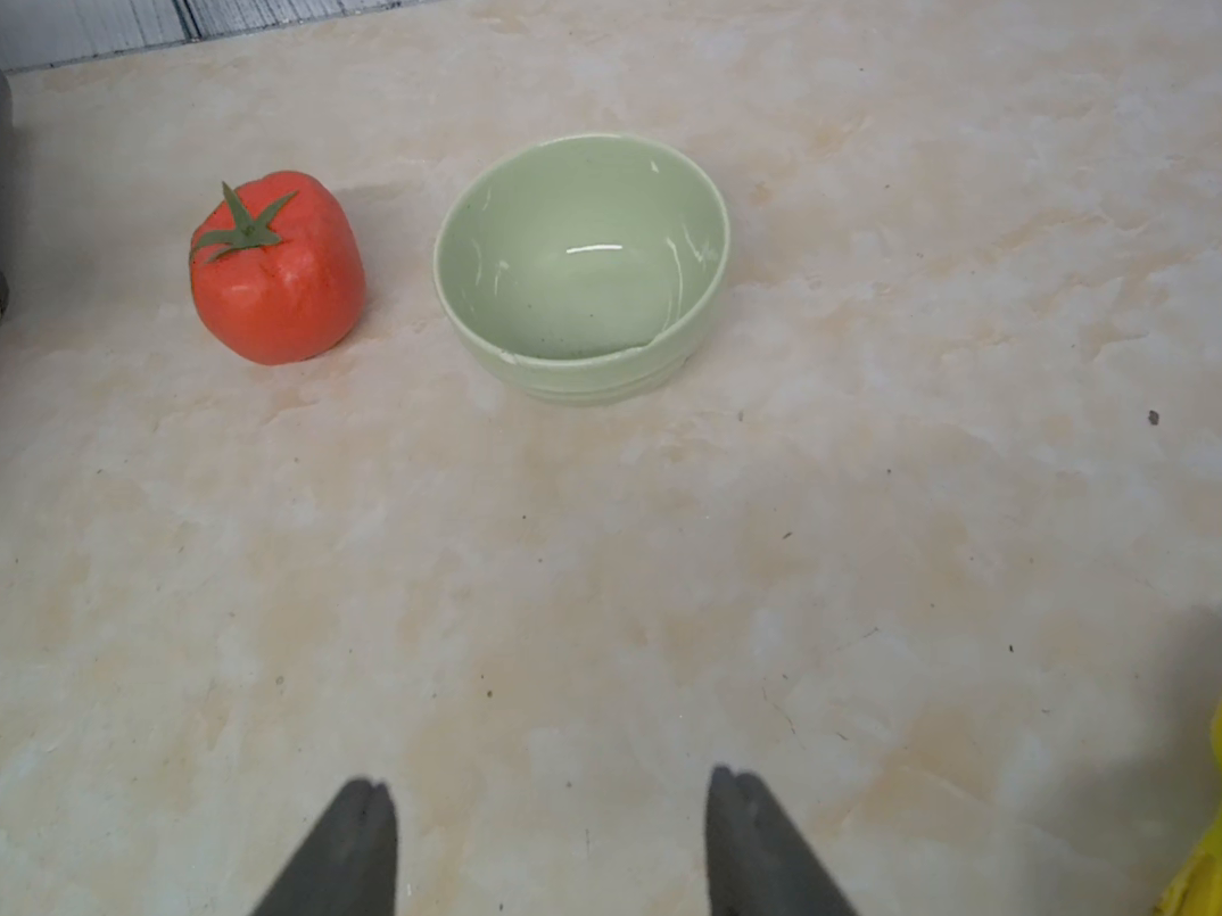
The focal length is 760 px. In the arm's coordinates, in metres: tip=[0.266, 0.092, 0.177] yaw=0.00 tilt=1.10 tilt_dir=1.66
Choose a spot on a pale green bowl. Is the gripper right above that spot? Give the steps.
Pale green bowl: at (579, 260)
Going straight down, the gripper lands at: (653, 881)
Offset right in the picture ≈ -0.018 m
Offset up in the picture ≈ 0.217 m
Picture right, in the arm's axes = (cos(yaw), sin(yaw)) = (cos(0.00), sin(0.00)) = (1.000, 0.000)
Picture up, in the arm's axes = (-sin(yaw), cos(yaw)) = (0.000, 1.000)
Move = offset right × picture right + offset up × picture up = -0.018 × (1.000, 0.000) + 0.217 × (0.000, 1.000) = (-0.018, 0.217) m
Goal = tip + move = (0.266, 0.092) + (-0.018, 0.217) = (0.248, 0.309) m
Length of the move = √((-0.018)² + 0.217²) = 0.218 m
Lined up (within 0.02 m)? 0.218 ≥ 0.02, so no
